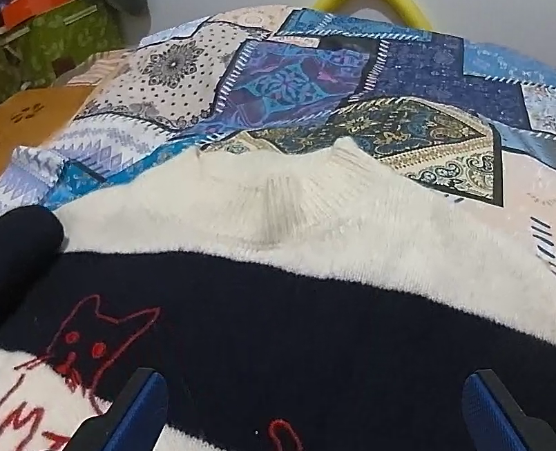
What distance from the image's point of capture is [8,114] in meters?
0.77

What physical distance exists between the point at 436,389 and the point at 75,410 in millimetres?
161

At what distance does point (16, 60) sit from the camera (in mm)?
1299

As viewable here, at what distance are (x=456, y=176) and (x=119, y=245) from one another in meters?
0.23

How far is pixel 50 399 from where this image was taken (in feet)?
0.55

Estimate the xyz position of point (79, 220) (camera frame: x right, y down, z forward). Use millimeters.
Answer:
(-151, -7, 299)

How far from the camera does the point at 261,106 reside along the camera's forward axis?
1.711 feet

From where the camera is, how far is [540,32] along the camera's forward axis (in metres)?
1.12

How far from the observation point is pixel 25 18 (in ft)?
3.89

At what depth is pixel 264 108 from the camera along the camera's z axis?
0.52m

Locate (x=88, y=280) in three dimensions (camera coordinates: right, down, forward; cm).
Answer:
(-11.6, 3.1, 24.0)

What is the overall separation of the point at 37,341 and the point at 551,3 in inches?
60.11

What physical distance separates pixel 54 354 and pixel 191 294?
80mm

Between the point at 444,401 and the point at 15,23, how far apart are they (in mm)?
1666

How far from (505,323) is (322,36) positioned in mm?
599

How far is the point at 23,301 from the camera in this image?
24.4 centimetres

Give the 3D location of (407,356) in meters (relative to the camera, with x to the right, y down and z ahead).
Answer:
(0.058, 0.058, 0.177)

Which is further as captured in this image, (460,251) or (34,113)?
(34,113)

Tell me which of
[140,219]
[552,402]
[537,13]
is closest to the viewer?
[552,402]

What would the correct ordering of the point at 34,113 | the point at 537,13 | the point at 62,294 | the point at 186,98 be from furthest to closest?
the point at 537,13, the point at 34,113, the point at 186,98, the point at 62,294

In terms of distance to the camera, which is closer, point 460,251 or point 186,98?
point 460,251

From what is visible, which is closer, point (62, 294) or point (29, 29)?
point (62, 294)

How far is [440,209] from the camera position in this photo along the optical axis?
21.9cm
